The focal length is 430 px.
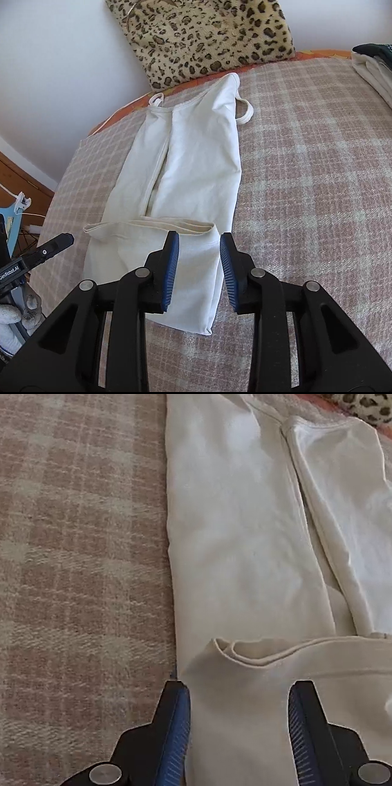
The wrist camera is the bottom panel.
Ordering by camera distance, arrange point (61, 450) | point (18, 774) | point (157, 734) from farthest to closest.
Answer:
point (61, 450)
point (18, 774)
point (157, 734)

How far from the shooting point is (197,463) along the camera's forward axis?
248 mm

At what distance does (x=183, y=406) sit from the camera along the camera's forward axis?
0.896ft

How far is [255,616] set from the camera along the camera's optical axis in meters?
0.204

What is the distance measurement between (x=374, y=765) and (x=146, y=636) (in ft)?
0.393

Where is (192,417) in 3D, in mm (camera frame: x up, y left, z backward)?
(114, 4, -267)

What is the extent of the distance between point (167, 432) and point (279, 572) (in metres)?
0.115

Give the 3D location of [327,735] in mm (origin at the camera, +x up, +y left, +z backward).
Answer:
(-33, -29, -90)

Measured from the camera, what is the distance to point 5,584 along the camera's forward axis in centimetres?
16.4

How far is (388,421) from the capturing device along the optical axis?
485 millimetres

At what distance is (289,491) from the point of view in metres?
0.271

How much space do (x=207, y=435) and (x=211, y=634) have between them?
0.139m

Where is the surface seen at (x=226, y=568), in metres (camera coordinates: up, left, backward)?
(0.011, -0.016, -0.213)

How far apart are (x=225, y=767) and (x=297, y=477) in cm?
20.4

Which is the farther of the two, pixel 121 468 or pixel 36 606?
pixel 121 468

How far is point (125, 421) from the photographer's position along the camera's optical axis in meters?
0.257

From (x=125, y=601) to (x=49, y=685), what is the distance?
0.052 meters

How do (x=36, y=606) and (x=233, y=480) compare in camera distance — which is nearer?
(x=36, y=606)

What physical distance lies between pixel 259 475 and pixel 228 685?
0.509 ft

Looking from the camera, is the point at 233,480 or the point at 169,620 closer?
the point at 169,620

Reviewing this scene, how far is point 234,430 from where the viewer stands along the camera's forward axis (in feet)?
0.896

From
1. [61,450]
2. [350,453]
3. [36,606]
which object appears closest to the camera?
[36,606]

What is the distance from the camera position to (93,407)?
0.253m
